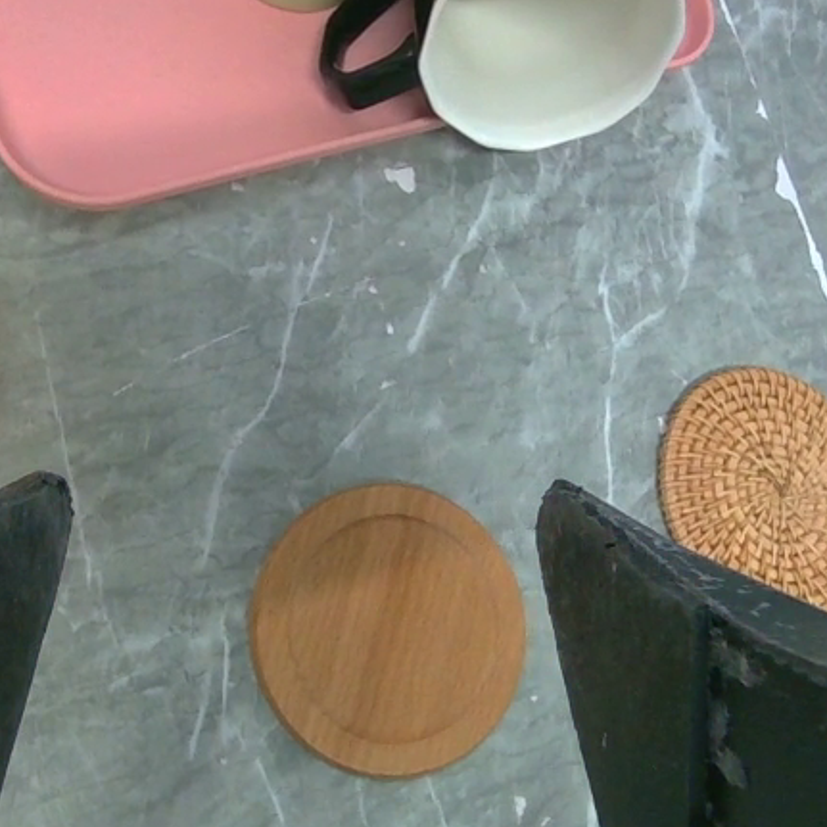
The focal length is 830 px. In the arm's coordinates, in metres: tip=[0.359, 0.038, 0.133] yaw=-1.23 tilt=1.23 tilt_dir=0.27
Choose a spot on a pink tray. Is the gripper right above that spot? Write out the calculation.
Pink tray: pixel (150, 89)
Spot straight below the gripper: (231, 569)
Offset right in the picture ≈ -0.039 m
Offset up in the picture ≈ 0.168 m
Picture right, in the arm's axes = (cos(yaw), sin(yaw)) = (cos(-1.23), sin(-1.23)) = (0.334, -0.942)
Picture up, in the arm's axes = (-sin(yaw), cos(yaw)) = (0.942, 0.334)
Move = offset right × picture right + offset up × picture up = -0.039 × (0.334, -0.942) + 0.168 × (0.942, 0.334) = (0.145, 0.093) m
Goal = tip + move = (0.359, 0.038) + (0.145, 0.093) = (0.504, 0.131) m
Distance to move = √(0.145² + 0.093²) = 0.172 m
Lined up (within 0.02 m)? 0.172 ≥ 0.02, so no
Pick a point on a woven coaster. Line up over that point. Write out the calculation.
Woven coaster: pixel (766, 474)
Spot straight below the gripper: (231, 569)
Offset right in the picture ≈ 0.200 m
Offset up in the picture ≈ 0.043 m
Picture right, in the arm's axes = (cos(yaw), sin(yaw)) = (cos(-1.23), sin(-1.23)) = (0.334, -0.942)
Picture up, in the arm's axes = (-sin(yaw), cos(yaw)) = (0.942, 0.334)
Move = offset right × picture right + offset up × picture up = 0.200 × (0.334, -0.942) + 0.043 × (0.942, 0.334) = (0.107, -0.174) m
Goal = tip + move = (0.359, 0.038) + (0.107, -0.174) = (0.466, -0.136) m
Distance to move = √(0.107² + (-0.174)²) = 0.204 m
Already lined up (within 0.02 m)? 0.204 ≥ 0.02, so no
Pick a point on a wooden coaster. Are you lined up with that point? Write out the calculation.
Wooden coaster: pixel (386, 613)
Spot straight below the gripper: (231, 569)
Offset right in the picture ≈ 0.050 m
Offset up in the picture ≈ -0.012 m
Picture right, in the arm's axes = (cos(yaw), sin(yaw)) = (cos(-1.23), sin(-1.23)) = (0.334, -0.942)
Picture up, in the arm's axes = (-sin(yaw), cos(yaw)) = (0.942, 0.334)
Move = offset right × picture right + offset up × picture up = 0.050 × (0.334, -0.942) + (-0.012) × (0.942, 0.334) = (0.005, -0.051) m
Goal = tip + move = (0.359, 0.038) + (0.005, -0.051) = (0.364, -0.013) m
Distance to move = √(0.005² + (-0.051)²) = 0.051 m
Lined up (within 0.02 m)? 0.051 ≥ 0.02, so no
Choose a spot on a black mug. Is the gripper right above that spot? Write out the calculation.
Black mug: pixel (540, 47)
Spot straight below the gripper: (231, 569)
Offset right in the picture ≈ 0.100 m
Offset up in the picture ≈ 0.189 m
Picture right, in the arm's axes = (cos(yaw), sin(yaw)) = (cos(-1.23), sin(-1.23)) = (0.334, -0.942)
Picture up, in the arm's axes = (-sin(yaw), cos(yaw)) = (0.942, 0.334)
Move = offset right × picture right + offset up × picture up = 0.100 × (0.334, -0.942) + 0.189 × (0.942, 0.334) = (0.211, -0.031) m
Goal = tip + move = (0.359, 0.038) + (0.211, -0.031) = (0.570, 0.007) m
Distance to move = √(0.211² + (-0.031)²) = 0.213 m
Lined up (within 0.02 m)? 0.213 ≥ 0.02, so no
